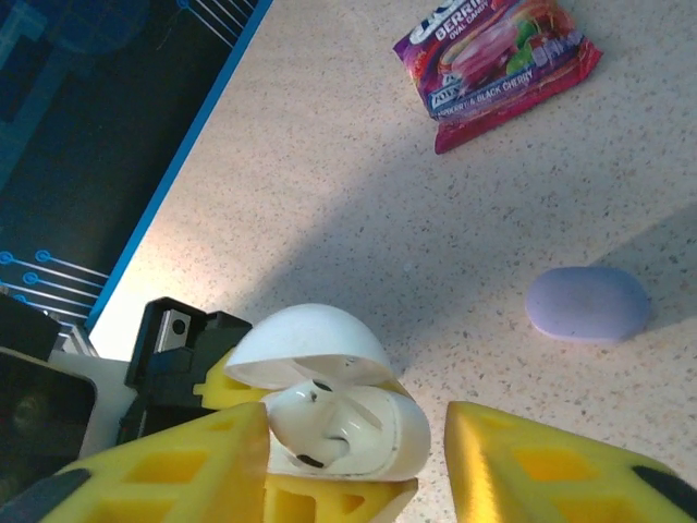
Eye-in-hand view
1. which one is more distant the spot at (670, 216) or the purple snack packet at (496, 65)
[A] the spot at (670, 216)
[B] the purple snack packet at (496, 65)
[B]
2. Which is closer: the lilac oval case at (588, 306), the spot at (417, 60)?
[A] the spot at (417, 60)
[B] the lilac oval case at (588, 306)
[B]
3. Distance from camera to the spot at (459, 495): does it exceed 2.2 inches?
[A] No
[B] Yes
[B]
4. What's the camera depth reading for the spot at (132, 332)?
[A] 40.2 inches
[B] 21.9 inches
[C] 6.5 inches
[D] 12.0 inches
[B]
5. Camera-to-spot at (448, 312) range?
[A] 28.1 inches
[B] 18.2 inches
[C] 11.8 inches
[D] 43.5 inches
[C]
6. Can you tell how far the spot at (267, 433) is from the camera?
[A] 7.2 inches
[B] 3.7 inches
[B]
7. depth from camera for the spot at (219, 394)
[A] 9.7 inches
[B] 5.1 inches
[B]
